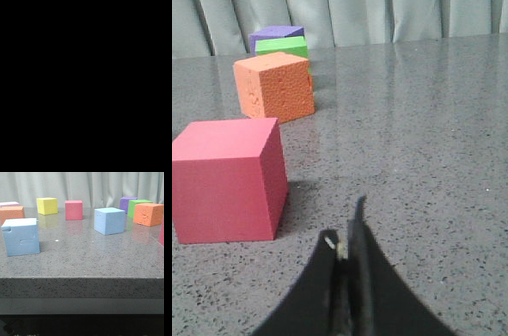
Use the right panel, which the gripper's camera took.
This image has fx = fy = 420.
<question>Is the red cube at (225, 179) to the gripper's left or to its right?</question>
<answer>I'd say left.</answer>
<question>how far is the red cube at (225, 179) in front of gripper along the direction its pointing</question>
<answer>12.7 centimetres from the fingertips.</answer>
